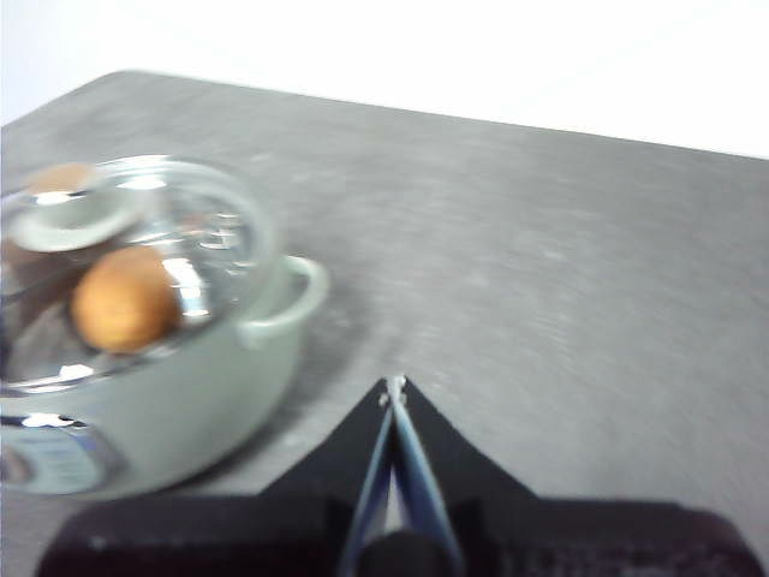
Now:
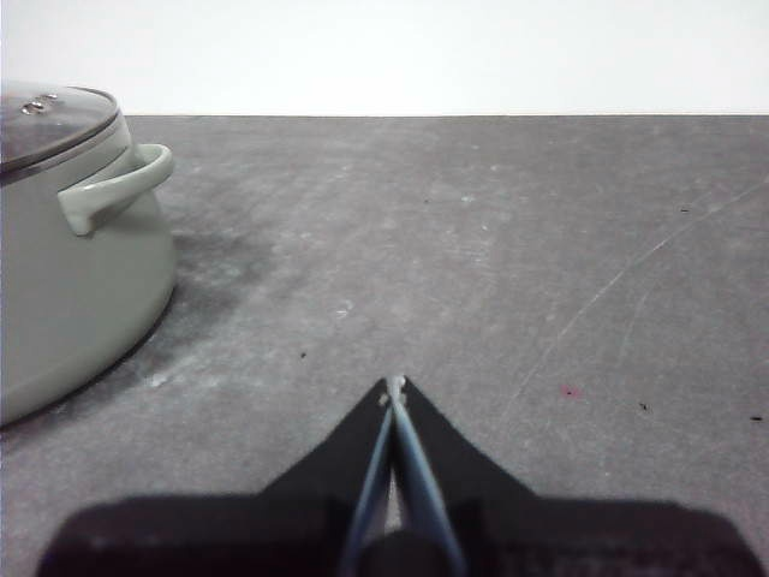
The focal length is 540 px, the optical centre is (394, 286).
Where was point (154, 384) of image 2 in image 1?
[288, 443]
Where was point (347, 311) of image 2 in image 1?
[442, 387]
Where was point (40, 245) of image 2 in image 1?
[223, 366]
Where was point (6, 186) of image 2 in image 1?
[205, 331]
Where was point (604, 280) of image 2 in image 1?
[672, 386]
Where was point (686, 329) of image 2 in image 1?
[736, 457]
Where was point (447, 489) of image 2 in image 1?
on the gripper
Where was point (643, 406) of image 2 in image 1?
hidden
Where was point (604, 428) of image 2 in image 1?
hidden
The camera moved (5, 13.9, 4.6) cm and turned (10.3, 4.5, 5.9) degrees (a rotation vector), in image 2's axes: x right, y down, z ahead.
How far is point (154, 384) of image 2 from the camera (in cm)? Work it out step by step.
Same point in image 1: (288, 443)
Lens distortion: small
With the camera's turn undone = (288, 443) rotated by (-10.3, -4.5, -5.9) degrees = (257, 573)
Shift in y = 573 - 384 = 189 px
Pixels from centre = 573 - 286 = 287 px
Depth = (focal length * move down - pixels from centre * move ahead) / shift = (540 * 13.9 - 287 * 4.6) / 189 = (7506 - 1320.2) / 189 = 6185.8 / 189 = 32.7 cm
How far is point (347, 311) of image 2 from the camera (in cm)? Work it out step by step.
Same point in image 1: (442, 387)
Lens distortion: small
With the camera's turn undone = (442, 387) rotated by (-10.3, -4.5, -5.9) degrees = (417, 488)
Shift in y = 488 - 311 = 177 px
Pixels from centre = 488 - 286 = 202 px
Depth = (focal length * move down - pixels from centre * move ahead) / shift = (540 * 13.9 - 202 * 4.6) / 177 = (7506 - 929.2) / 177 = 6576.8 / 177 = 37.2 cm
